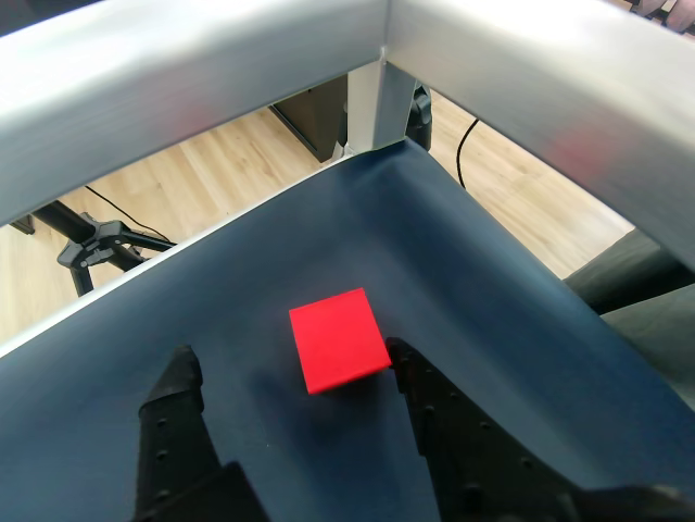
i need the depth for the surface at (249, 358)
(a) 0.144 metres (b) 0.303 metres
(a) 0.144 metres
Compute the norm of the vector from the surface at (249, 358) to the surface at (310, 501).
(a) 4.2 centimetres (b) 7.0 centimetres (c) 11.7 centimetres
(b) 7.0 centimetres
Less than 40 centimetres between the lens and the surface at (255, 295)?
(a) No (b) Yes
(b) Yes
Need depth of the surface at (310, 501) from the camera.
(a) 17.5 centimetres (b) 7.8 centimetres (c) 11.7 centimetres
(c) 11.7 centimetres
